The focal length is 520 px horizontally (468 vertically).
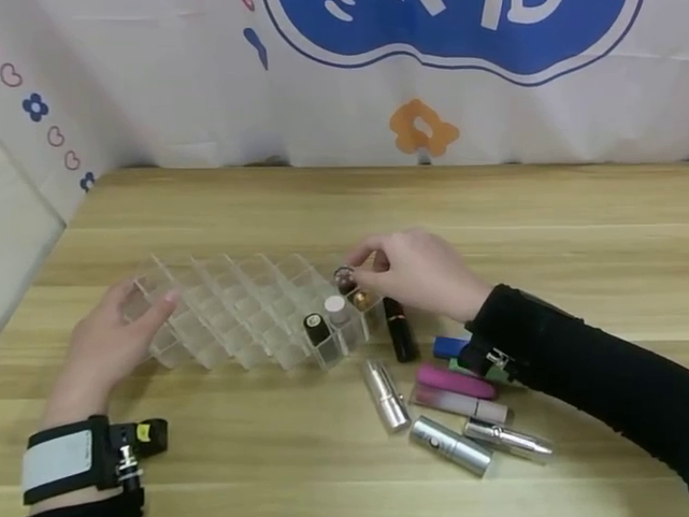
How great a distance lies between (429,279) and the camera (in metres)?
0.426

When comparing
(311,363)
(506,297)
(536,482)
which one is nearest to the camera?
(506,297)

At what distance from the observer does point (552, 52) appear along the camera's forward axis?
20.56 inches

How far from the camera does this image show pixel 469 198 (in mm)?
635

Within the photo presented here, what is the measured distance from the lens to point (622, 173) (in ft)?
2.159

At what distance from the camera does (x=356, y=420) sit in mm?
511

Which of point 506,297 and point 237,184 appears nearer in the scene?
point 506,297

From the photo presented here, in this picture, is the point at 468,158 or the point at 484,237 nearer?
the point at 484,237

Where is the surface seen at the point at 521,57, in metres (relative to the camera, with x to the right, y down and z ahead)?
(0.193, -0.246, 0.527)

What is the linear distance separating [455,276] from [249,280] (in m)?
0.245

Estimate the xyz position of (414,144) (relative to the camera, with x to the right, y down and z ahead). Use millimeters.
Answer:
(93, -172, 685)

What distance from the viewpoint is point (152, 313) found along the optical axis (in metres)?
0.518

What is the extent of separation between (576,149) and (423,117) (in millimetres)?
216

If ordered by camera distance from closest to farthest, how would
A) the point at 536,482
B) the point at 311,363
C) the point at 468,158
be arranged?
the point at 536,482, the point at 311,363, the point at 468,158

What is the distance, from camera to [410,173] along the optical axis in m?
0.691

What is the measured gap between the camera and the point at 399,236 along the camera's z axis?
0.459 metres

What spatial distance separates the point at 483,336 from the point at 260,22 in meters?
0.427

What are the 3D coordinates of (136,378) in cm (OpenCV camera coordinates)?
(-20.2, 13.0, 57.3)

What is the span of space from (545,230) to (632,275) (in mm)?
113

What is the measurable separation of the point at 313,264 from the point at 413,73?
0.873 ft

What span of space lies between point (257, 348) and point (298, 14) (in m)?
0.379

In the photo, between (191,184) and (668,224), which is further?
(191,184)

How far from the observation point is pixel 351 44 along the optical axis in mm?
546
